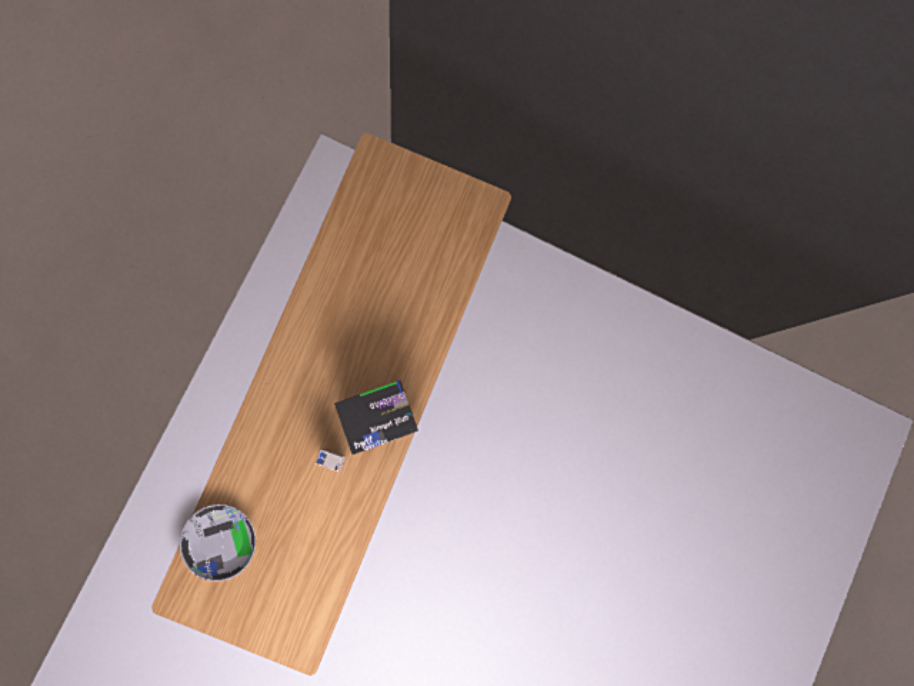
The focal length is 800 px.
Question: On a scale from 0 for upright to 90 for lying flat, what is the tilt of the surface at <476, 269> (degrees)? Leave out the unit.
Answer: 89

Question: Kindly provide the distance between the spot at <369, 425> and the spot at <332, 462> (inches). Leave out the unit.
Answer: 2.4

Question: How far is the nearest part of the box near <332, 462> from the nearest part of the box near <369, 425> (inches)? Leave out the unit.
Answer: 0.4

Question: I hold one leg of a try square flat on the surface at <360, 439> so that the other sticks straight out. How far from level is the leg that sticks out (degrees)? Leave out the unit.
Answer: 90

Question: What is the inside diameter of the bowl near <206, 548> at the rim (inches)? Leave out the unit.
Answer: 3.3

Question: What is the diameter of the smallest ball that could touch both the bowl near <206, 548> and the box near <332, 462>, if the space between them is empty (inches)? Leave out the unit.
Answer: 4.1

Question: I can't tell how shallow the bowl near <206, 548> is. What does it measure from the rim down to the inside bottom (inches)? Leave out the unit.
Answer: 0.8

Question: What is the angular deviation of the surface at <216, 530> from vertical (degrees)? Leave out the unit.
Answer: 90

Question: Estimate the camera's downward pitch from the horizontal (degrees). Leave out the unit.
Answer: 82

